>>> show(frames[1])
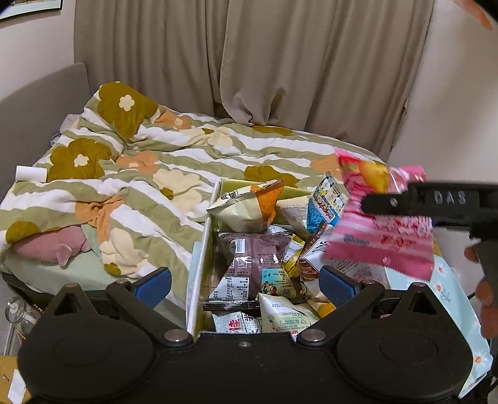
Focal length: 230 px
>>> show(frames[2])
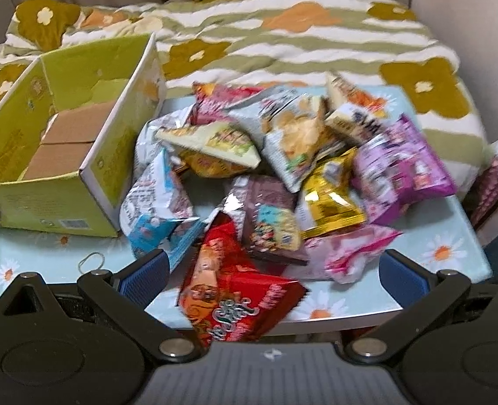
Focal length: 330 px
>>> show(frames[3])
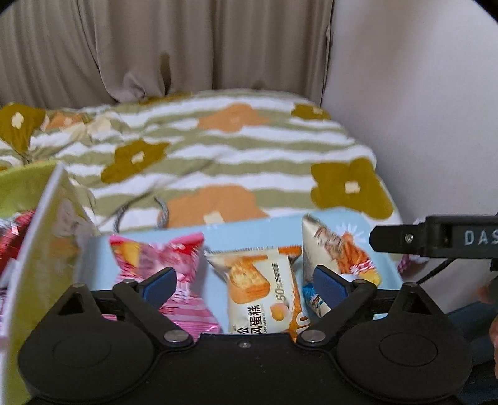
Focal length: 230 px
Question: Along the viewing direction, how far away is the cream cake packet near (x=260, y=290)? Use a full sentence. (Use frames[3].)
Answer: Along the camera's viewing axis, the cream cake packet near (x=260, y=290) is 0.200 m out.

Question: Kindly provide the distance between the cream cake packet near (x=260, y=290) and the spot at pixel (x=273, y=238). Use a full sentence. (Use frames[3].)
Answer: The segment joining the cream cake packet near (x=260, y=290) and the spot at pixel (x=273, y=238) has a length of 0.113 m.

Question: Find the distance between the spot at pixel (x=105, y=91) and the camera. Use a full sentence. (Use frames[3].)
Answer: The image puts the spot at pixel (x=105, y=91) at a depth of 1.006 m.

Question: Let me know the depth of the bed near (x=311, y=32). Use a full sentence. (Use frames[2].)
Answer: In camera coordinates, the bed near (x=311, y=32) has a depth of 0.964 m.

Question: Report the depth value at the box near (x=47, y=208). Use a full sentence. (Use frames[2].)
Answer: The z-distance from the camera to the box near (x=47, y=208) is 0.342 m.

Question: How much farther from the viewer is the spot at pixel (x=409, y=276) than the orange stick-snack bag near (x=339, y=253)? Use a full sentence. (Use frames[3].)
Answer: Along the optical axis, the spot at pixel (x=409, y=276) is offset behind the orange stick-snack bag near (x=339, y=253) by 0.510 m.

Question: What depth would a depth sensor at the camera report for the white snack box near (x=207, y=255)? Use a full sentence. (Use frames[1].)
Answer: From the lens, the white snack box near (x=207, y=255) is about 0.266 m away.

